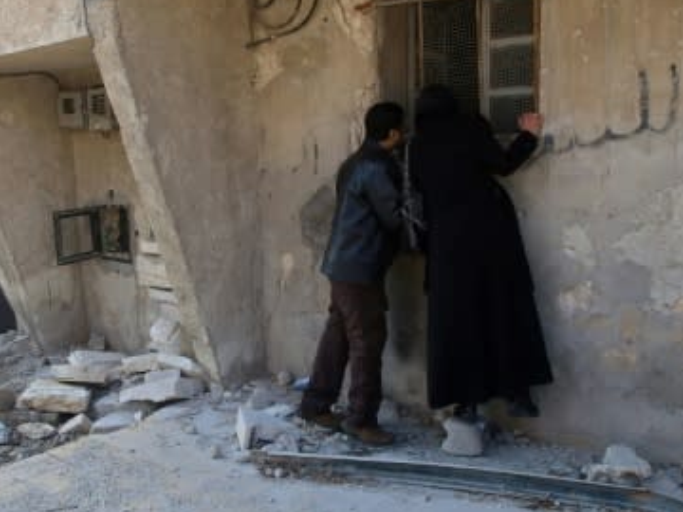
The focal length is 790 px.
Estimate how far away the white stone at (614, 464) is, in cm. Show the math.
Edge pixels: (584, 467), (653, 474)
Actual size ≈ 32.7 cm
Size in pixels = sqrt((653 - 584)^2 + (474 - 467)^2) = 69 px
Depth = focal length * actual size / size in pixels = 790 * 32.7 / 69 = 374.4 cm
